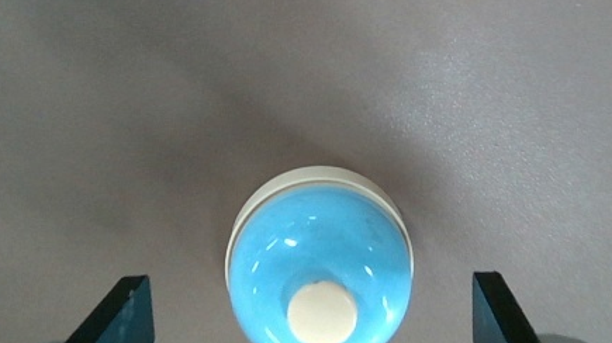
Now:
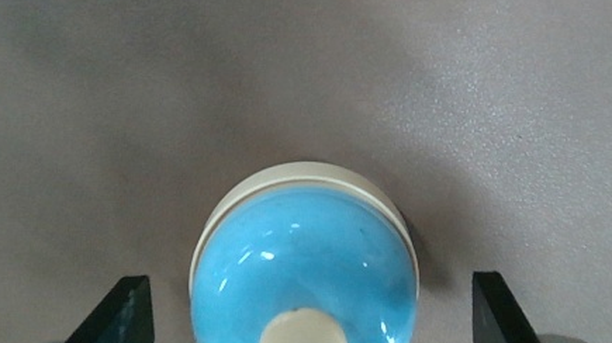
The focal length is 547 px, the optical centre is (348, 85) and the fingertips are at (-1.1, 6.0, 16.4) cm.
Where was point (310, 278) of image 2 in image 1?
[327, 259]
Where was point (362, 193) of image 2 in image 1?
[364, 190]
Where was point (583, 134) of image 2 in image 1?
[548, 142]
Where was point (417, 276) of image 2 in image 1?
[411, 258]
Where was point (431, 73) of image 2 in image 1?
[423, 93]
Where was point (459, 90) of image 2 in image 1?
[446, 107]
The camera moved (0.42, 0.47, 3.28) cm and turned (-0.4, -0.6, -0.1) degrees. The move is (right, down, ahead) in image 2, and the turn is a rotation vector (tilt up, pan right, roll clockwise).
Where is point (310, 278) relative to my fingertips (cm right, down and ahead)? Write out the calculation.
Same point in image 1: (327, 259)
Lens distortion: small
Without the rotation = (327, 259) rotated by (0.4, 0.6, 0.1) degrees = (332, 255)
Shift in y = 255 - 278 = -23 px
Pixels from centre = 255 - 85 = 170 px
Depth = (focal length × move down - pixels from centre × move ahead) / shift = (547 × 0.47 - 170 × 3.28) / (-23) = (257.09 - 557.6) / (-23) = -300.51 / (-23) = 13.1 cm
Right of the camera = (x - centre x) × depth / focal length = (310 - 348) × 13.1 / 547 = -0.9 cm
Down from the camera = (y - centre y) × depth / focal length = (278 - 85) × 13.1 / 547 = 4.6 cm
From the fingertips = (right, down, depth) - fingertips = (-0.9, 4.6, 13.1) - (-1.1, 6.0, 16.4) = (0.2, -1.4, -3.3) cm
Between the fingers? maybe
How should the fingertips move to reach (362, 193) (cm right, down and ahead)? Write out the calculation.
Same point in image 1: (364, 190)
Lens distortion: small
Without the rotation = (364, 190) rotated by (0.4, 0.6, 0.1) degrees = (370, 186)
Shift in x = 370 - 362 = 8 px, too small to triangulate
Depth by eye ≈ 14.7 cm
Right of the camera = (x - centre x) × depth / focal length = (362 - 348) × 14.7 / 547 = 0.4 cm
Down from the camera = (y - centre y) × depth / focal length = (193 - 85) × 14.7 / 547 = 2.9 cm
From the fingertips = (right, down, depth) - fingertips = (0.4, 2.9, 14.7) - (-1.1, 6.0, 16.4) = (1.5, -3.1, -1.7) cm
Between the fingers? no
